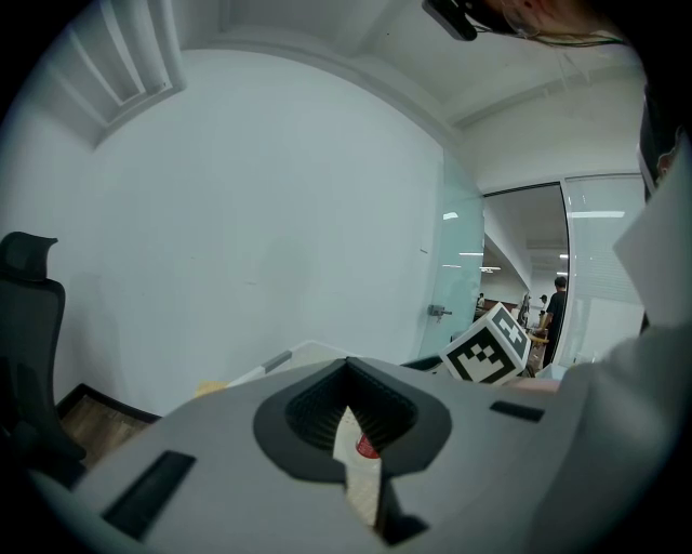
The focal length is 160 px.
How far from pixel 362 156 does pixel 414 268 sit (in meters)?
0.811

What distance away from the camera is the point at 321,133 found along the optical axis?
2.404 ft

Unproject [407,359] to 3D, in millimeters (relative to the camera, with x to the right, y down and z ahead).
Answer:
(491, 657, 1170)

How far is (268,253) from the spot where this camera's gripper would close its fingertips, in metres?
0.706

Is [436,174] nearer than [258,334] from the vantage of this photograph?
No

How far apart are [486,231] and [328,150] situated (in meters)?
2.473

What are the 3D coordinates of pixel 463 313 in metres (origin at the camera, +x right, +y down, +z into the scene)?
(1.104, 0.339, 1.316)

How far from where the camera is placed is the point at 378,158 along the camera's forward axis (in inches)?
35.46

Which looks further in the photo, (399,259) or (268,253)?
(399,259)

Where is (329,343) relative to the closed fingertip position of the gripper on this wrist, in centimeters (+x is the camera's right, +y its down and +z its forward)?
(-9.5, 31.6, 75.6)

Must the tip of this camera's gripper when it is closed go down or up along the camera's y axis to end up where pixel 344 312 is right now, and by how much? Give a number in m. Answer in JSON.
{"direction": "down", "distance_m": 0.141}

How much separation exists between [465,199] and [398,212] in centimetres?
87.4

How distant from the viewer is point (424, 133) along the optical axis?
1.076 metres

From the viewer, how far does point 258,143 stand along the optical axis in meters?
0.610

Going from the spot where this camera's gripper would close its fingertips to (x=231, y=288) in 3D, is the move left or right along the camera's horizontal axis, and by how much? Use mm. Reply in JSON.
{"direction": "left", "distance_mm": 509}

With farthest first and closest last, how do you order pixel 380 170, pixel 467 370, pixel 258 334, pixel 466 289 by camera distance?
pixel 466 289
pixel 380 170
pixel 258 334
pixel 467 370

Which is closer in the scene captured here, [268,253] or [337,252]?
[268,253]

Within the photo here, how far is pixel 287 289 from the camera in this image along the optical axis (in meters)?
0.748

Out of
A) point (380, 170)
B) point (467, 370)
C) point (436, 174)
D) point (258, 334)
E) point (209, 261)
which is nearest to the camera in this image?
point (467, 370)

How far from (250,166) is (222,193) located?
18.2 centimetres

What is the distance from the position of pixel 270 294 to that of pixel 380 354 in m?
0.797

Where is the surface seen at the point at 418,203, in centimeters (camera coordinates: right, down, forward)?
(53.7, -53.2, 107.3)

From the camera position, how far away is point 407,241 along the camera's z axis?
41.21 inches

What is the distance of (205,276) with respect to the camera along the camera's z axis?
587mm

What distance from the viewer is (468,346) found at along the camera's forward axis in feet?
0.431

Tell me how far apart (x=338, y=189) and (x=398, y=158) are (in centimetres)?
56.5

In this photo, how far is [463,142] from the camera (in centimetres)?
160.6
